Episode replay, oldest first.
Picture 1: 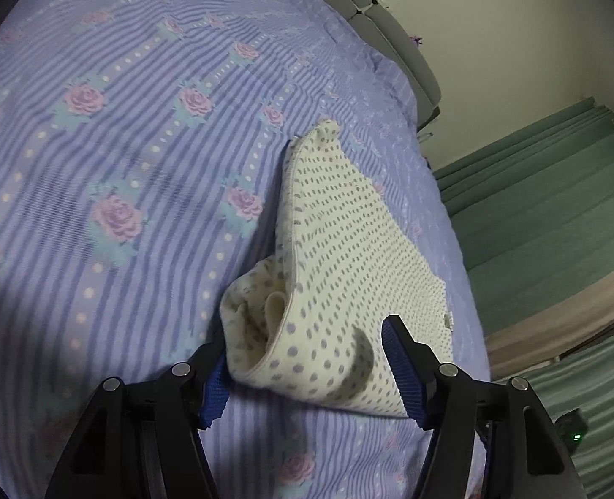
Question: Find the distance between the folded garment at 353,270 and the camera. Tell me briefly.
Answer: Close to 15.2 cm.

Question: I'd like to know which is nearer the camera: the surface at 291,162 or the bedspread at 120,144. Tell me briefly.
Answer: I'd say the bedspread at 120,144.

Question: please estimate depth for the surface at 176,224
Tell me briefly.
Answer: Somewhere near 9.8 cm.

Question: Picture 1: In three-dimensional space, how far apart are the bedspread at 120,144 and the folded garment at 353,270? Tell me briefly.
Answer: Around 14.0 cm.

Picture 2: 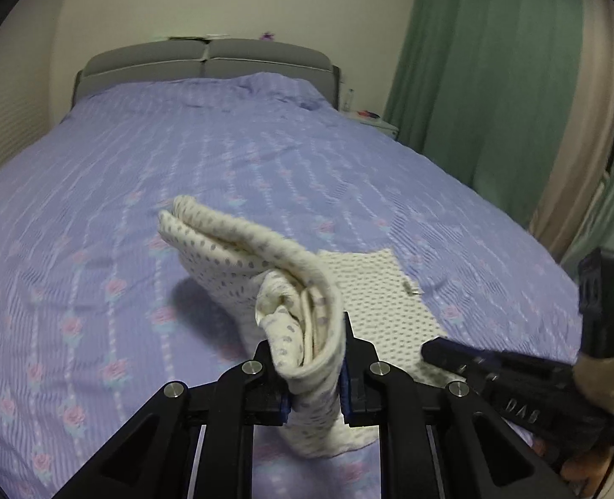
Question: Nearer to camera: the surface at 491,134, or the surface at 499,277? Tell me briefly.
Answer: The surface at 499,277, by the look of it.

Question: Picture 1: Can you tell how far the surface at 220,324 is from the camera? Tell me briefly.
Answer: Approximately 10.1 cm.

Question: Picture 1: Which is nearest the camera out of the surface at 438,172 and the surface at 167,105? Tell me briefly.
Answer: The surface at 167,105.

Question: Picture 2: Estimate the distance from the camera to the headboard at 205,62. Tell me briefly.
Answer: It's 121.7 cm away.

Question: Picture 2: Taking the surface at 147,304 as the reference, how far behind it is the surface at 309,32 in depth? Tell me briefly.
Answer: The surface at 309,32 sits 124.1 cm further back.

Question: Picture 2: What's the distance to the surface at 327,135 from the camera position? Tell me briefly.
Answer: Around 69.9 cm.

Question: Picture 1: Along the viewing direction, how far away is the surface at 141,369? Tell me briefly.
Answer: I'd estimate 7.0 cm.

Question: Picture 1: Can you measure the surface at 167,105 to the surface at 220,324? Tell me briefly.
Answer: Looks like 11.2 cm.

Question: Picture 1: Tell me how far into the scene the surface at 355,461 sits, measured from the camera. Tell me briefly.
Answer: About 11.9 cm.

